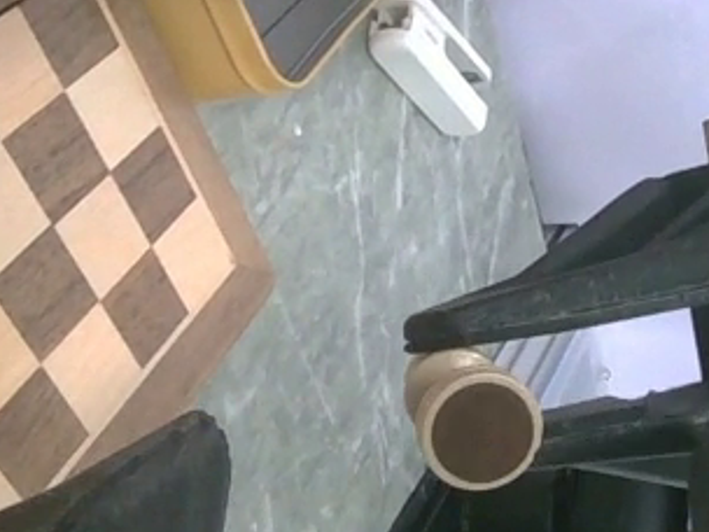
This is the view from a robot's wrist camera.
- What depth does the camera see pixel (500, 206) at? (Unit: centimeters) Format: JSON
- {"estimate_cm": 68.3}
